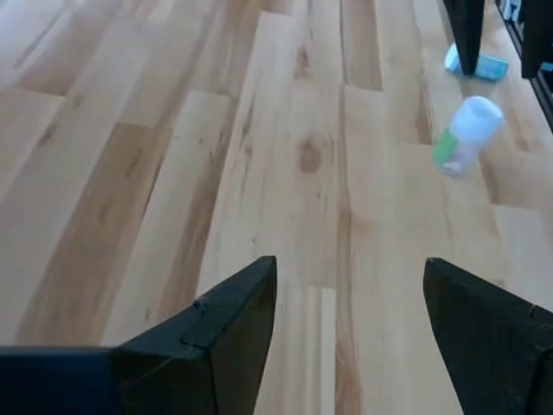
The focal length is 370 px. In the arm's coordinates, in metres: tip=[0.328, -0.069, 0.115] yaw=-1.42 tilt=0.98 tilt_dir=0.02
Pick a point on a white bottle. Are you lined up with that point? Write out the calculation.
White bottle: at (476, 122)
Spot straight below the gripper: (300, 373)
Offset right in the image ≈ 0.118 m
Offset up in the image ≈ 0.167 m
Image right, in the arm's axes = (cos(yaw), sin(yaw)) = (cos(-1.42), sin(-1.42)) = (0.150, -0.989)
Image up, in the arm's axes = (-sin(yaw), cos(yaw)) = (0.989, 0.150)
Move = offset right × image right + offset up × image up = 0.118 × (0.150, -0.989) + 0.167 × (0.989, 0.150) = (0.183, -0.092) m
New position = tip + move = (0.328, -0.069) + (0.183, -0.092) = (0.511, -0.161) m
Distance to move = √(0.183² + (-0.092)²) = 0.205 m
Lined up (within 0.02 m)? 0.205 ≥ 0.02, so no
